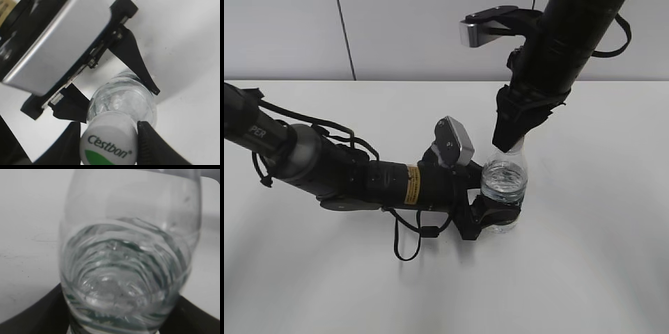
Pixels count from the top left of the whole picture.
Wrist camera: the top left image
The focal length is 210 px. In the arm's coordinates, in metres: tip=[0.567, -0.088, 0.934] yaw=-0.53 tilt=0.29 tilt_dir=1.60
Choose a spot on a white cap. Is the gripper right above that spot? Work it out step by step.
White cap: at (108, 145)
Spot straight below the gripper: (109, 138)
Offset right in the picture: about 0.002 m
Offset up in the picture: about 0.005 m, ignoring height (the point only appears below the landing spot because of the viewpoint)
Picture right, in the arm's axes = (cos(yaw), sin(yaw)) = (cos(-0.53), sin(-0.53)) = (0.863, -0.506)
Picture up, in the arm's axes = (-sin(yaw), cos(yaw)) = (0.506, 0.863)
Move = offset right * picture right + offset up * picture up = 0.002 * (0.863, -0.506) + 0.005 * (0.506, 0.863) = (0.004, 0.003) m
Goal = tip + move = (0.567, -0.088) + (0.004, 0.003) = (0.571, -0.085) m
Distance to move = sqrt(0.004^2 + 0.003^2) = 0.005 m
Lined up (within 0.02 m)? 0.005 < 0.02, so yes
